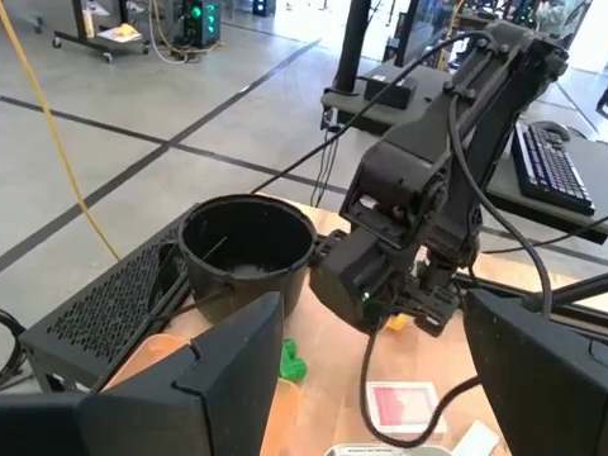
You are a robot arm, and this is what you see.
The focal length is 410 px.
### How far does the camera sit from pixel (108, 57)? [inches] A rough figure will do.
About 154 in.

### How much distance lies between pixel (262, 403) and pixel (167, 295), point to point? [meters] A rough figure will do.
About 0.53 m.

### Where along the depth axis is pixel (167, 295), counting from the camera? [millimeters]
About 585 mm.

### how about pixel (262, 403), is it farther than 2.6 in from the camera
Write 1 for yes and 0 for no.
1

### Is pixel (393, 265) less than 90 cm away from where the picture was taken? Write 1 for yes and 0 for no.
1

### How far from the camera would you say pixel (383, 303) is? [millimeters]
About 435 mm.

